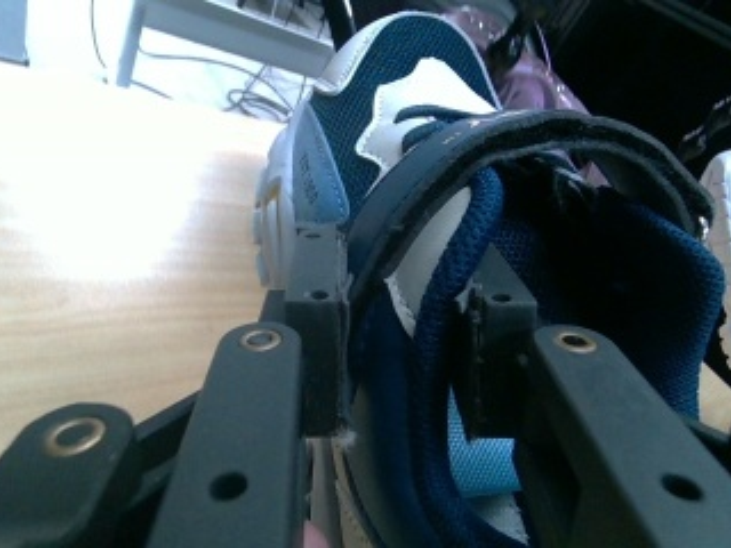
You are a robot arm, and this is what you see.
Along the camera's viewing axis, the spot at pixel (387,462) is 8.7cm out.
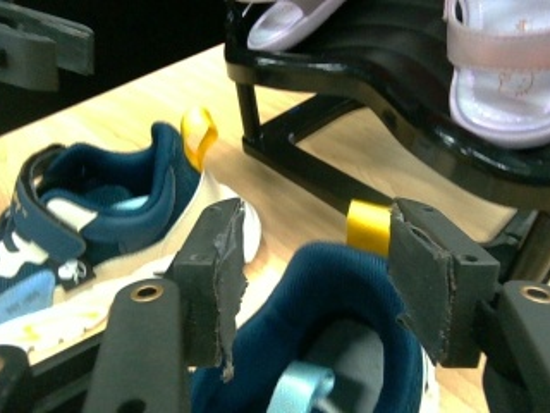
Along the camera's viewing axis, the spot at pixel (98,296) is 23.4cm out.
